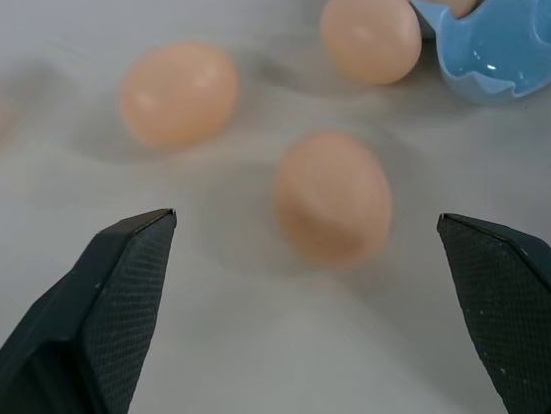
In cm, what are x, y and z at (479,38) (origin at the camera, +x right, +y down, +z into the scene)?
(9.3, -7.7, 17.5)

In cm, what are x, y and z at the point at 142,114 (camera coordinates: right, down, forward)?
(-5.0, -3.5, 14.7)

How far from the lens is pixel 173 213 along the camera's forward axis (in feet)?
0.352

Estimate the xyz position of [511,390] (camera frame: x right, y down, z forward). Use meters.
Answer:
(0.044, 0.034, 0.072)

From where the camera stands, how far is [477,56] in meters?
0.176

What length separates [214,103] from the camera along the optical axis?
0.496 feet

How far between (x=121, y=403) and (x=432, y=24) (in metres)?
0.174

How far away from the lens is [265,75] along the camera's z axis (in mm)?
188

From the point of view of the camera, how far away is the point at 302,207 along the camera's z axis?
0.127 metres

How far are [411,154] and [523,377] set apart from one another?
113 mm

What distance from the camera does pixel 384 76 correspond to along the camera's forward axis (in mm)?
167

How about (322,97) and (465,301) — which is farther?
(322,97)

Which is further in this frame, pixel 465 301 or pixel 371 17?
pixel 371 17

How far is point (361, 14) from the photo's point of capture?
0.510 ft

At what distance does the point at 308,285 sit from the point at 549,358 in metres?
0.085

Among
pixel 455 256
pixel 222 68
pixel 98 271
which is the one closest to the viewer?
pixel 98 271

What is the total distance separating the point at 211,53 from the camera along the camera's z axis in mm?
151

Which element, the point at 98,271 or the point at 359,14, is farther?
the point at 359,14

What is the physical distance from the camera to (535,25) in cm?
16.7

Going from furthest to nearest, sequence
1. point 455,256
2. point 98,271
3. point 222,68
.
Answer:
point 222,68 → point 455,256 → point 98,271

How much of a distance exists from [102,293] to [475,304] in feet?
0.247

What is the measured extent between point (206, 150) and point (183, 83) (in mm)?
35

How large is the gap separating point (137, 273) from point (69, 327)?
0.020m
